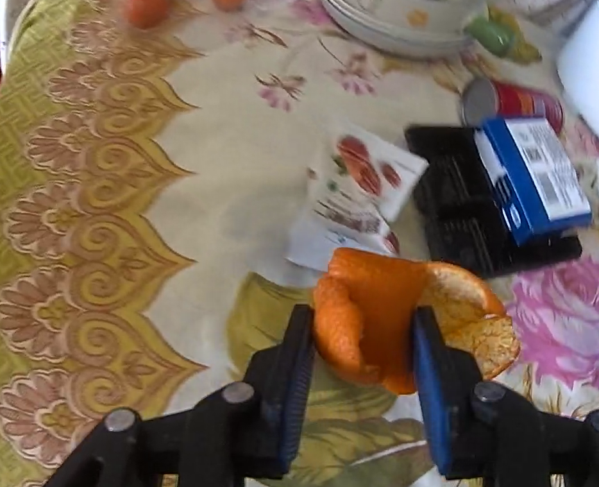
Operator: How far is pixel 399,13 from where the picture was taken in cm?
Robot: 27.2 cm
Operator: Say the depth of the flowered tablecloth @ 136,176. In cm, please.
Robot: 23.3 cm
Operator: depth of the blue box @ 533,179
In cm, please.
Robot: 21.9 cm
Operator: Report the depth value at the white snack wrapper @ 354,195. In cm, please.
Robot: 24.6 cm
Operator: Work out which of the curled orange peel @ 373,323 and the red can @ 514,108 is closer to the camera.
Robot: The curled orange peel
